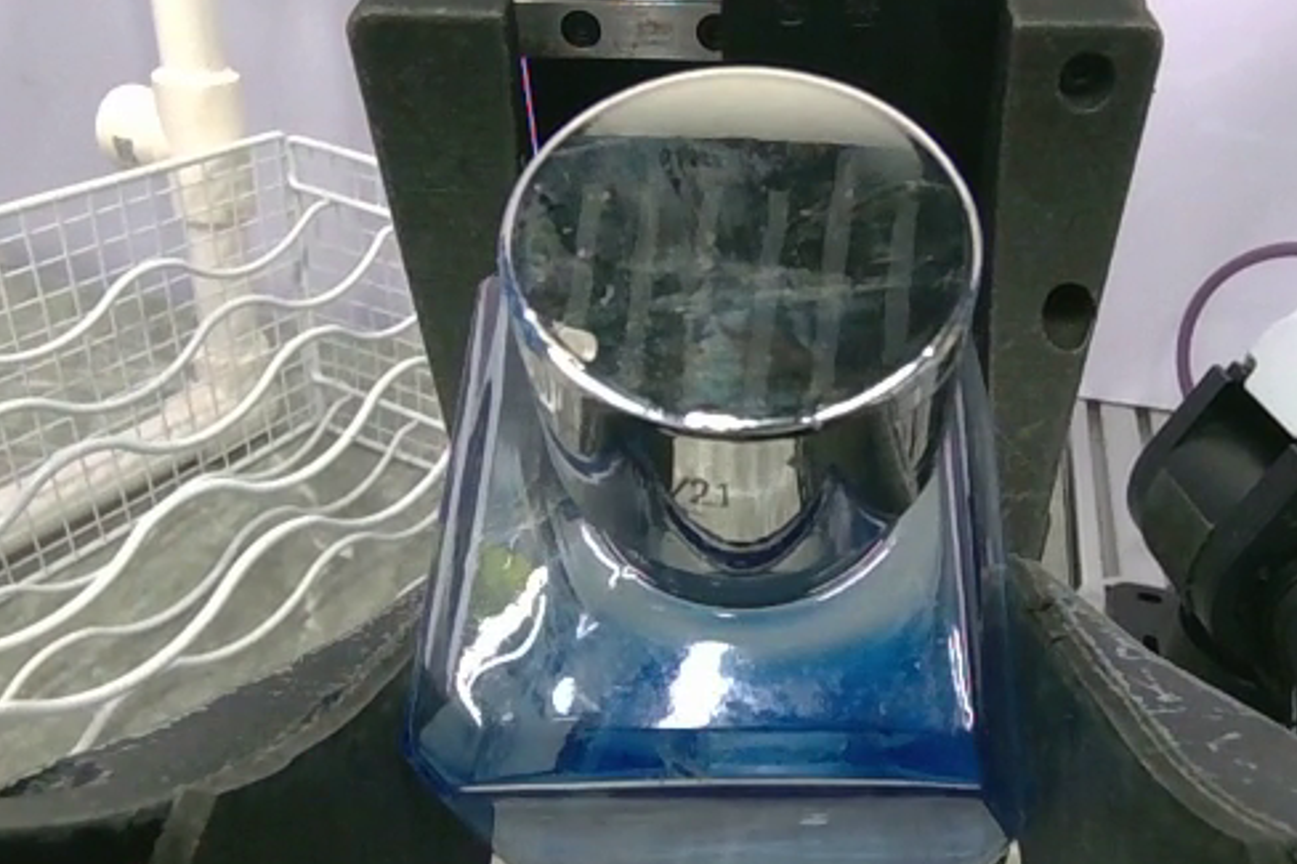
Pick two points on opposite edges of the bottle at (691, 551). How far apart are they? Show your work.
True size ≈ 5.0 cm
Edges: (440, 555), (995, 548)
Apparent size = √((995 − 440)² + (555 − 548)²) = 555 px
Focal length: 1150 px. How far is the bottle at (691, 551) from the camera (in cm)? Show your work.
Distance from the camera = focal length × true size / apparent size = 1150 × 5.0 / 555 = 10.4 cm
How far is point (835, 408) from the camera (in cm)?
8.1
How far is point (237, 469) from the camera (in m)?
0.53
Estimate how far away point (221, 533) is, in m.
0.49
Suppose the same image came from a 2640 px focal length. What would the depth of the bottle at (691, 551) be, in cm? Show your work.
Distance from the camera = focal length × true size / apparent size = 2640 × 5.0 / 555 = 23.8 cm
